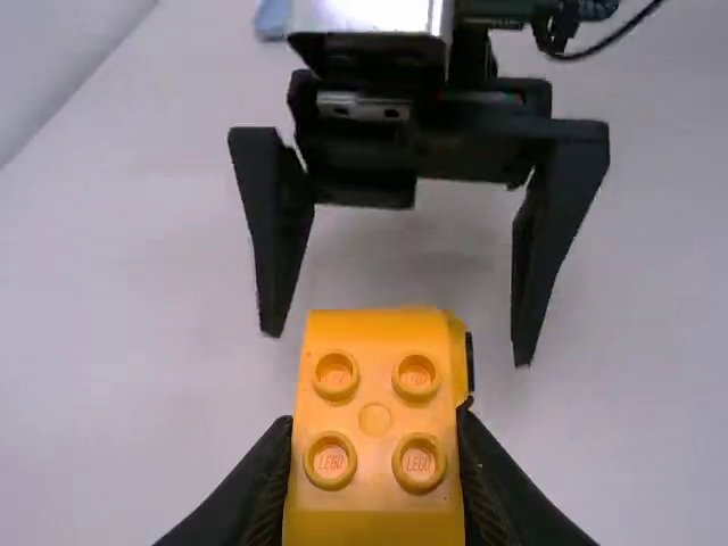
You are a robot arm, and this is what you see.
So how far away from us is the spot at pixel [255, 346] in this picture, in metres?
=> 0.24 metres
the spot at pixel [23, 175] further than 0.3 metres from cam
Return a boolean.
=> True
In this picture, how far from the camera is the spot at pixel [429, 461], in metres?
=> 0.08 metres
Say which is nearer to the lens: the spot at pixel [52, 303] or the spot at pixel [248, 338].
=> The spot at pixel [248, 338]
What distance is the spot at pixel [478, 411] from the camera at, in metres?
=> 0.20 metres
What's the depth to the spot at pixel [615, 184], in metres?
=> 0.26 metres
